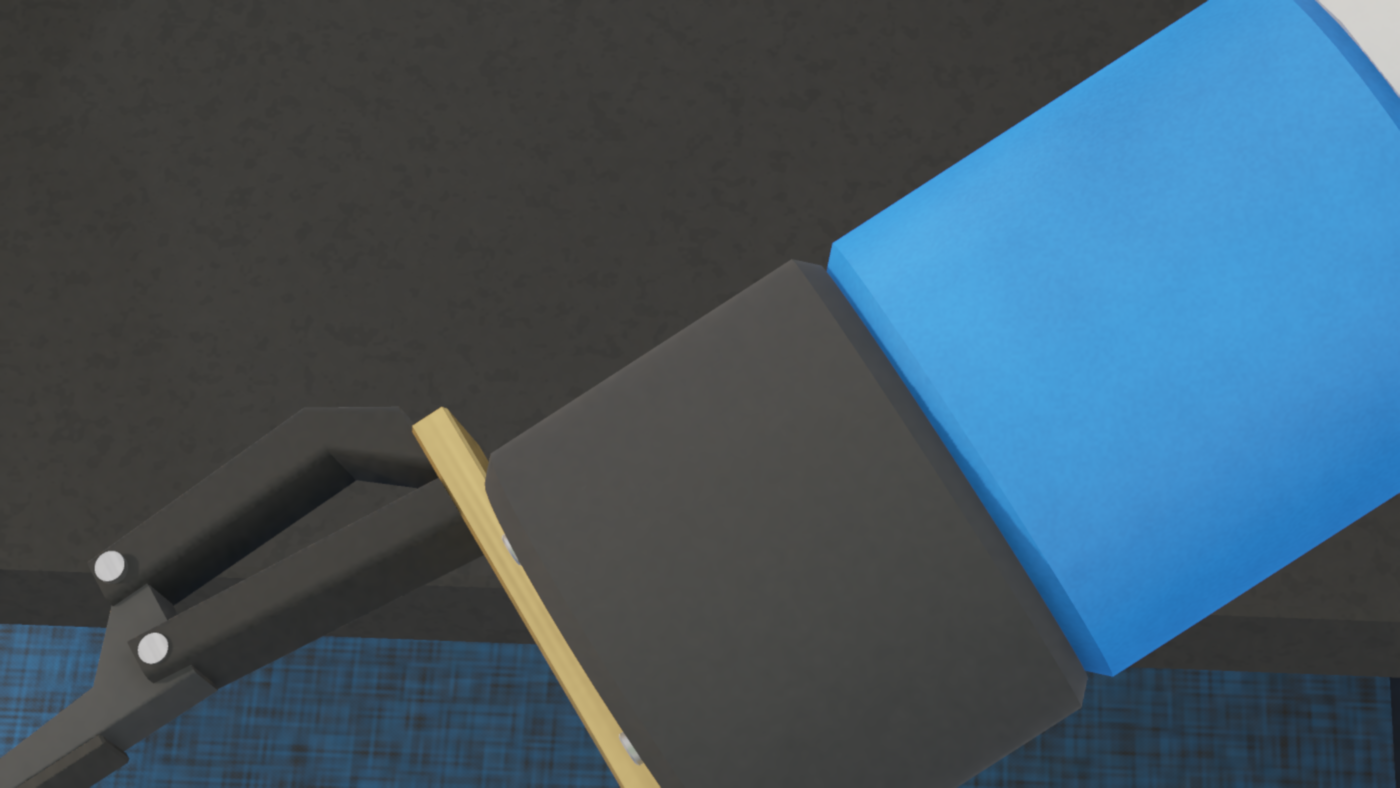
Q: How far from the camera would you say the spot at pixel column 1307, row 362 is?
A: Depth: 49.8 centimeters.
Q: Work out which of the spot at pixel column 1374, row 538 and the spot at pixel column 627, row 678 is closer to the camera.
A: That would be the spot at pixel column 627, row 678.
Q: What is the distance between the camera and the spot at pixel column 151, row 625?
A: The spot at pixel column 151, row 625 sits about 55.0 centimeters away.
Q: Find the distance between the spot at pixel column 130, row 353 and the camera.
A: Estimated at 92.8 centimeters.
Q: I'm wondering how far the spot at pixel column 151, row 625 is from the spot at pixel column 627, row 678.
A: Roughly 8.8 centimeters.
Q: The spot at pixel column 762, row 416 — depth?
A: 50.2 centimeters.
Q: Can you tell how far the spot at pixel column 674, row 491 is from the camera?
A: Roughly 50.1 centimeters from the viewpoint.
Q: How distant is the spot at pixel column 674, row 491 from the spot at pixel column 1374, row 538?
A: About 42.6 centimeters.
